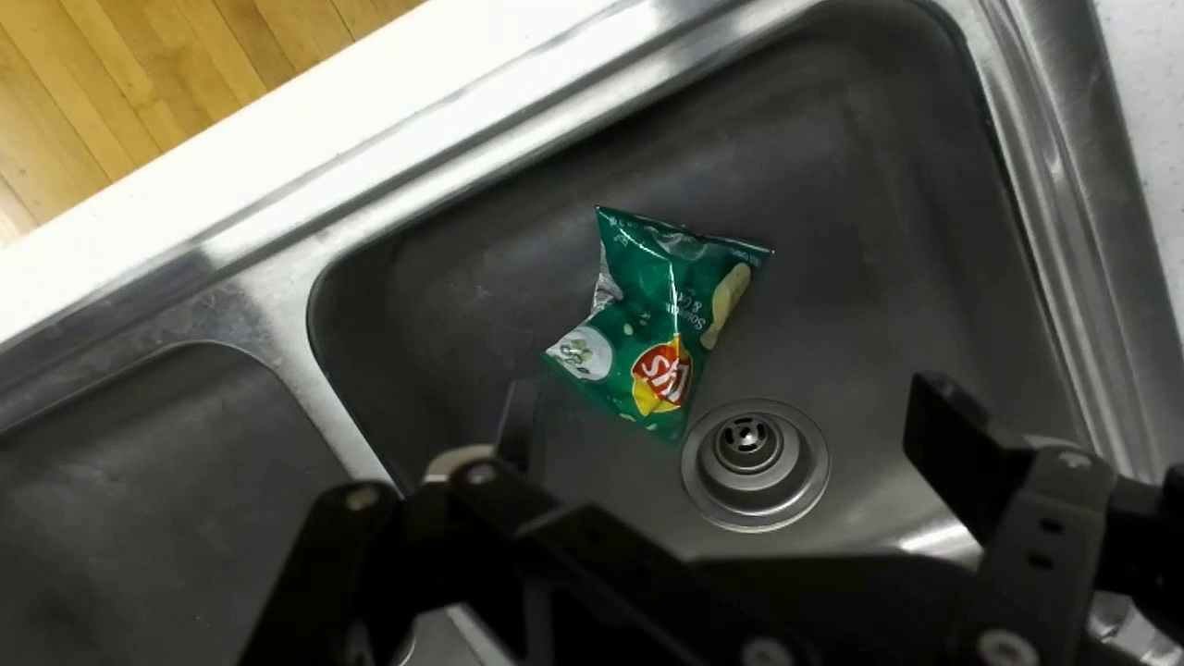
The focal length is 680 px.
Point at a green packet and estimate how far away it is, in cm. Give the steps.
Position in the image: (660, 314)
Edges: (599, 400), (684, 227)
Apparent size = √((684 - 599)² + (400 - 227)²) = 193 px
Actual size ≈ 12.1 cm
Depth = focal length × actual size / apparent size = 680 × 12.1 / 193 = 42.6 cm
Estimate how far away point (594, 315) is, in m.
0.428
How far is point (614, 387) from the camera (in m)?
0.414
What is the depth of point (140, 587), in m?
0.581
